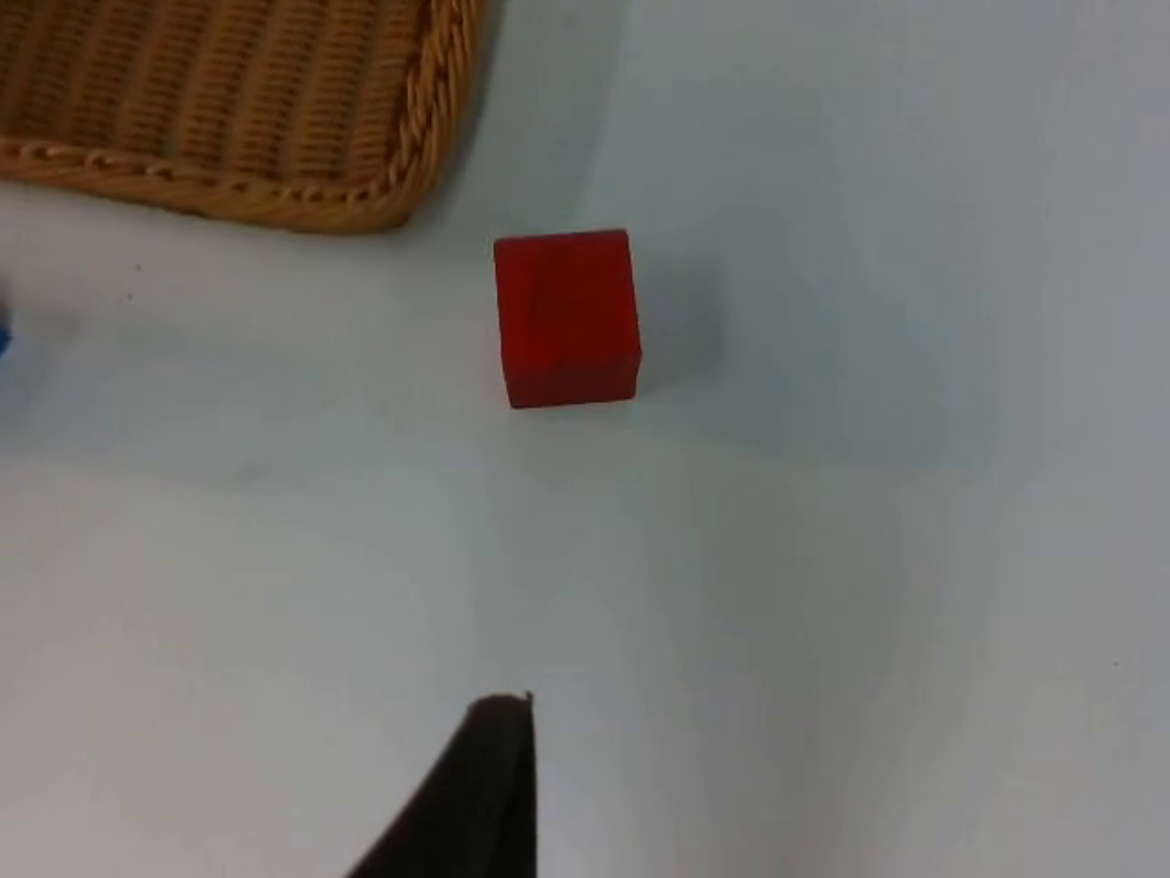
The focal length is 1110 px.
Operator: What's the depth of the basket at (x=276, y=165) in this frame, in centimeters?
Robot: 44.7cm
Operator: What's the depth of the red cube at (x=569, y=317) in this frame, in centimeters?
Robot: 38.8cm
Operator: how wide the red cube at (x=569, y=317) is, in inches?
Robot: 1.9in
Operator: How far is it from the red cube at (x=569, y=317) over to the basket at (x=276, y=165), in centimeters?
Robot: 14.8cm
